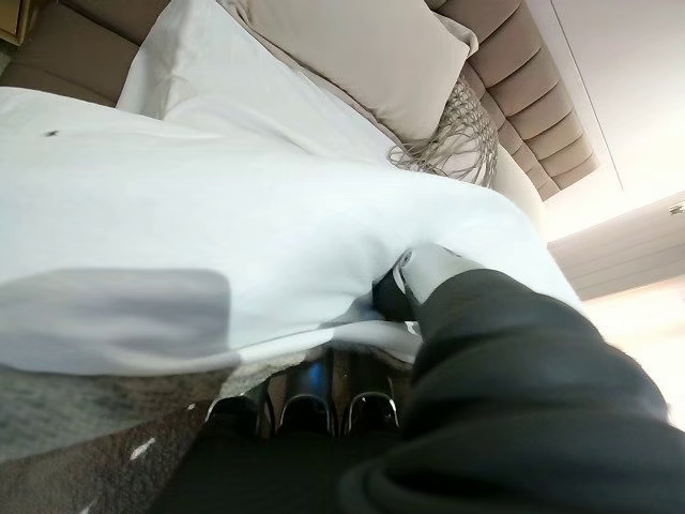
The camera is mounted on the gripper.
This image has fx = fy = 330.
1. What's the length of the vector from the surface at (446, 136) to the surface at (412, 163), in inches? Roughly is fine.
approx. 6 inches
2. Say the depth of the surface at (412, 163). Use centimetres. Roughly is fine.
approx. 93 centimetres
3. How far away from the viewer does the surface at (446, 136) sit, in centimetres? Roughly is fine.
approx. 96 centimetres
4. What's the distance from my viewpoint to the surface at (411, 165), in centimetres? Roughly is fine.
approx. 93 centimetres
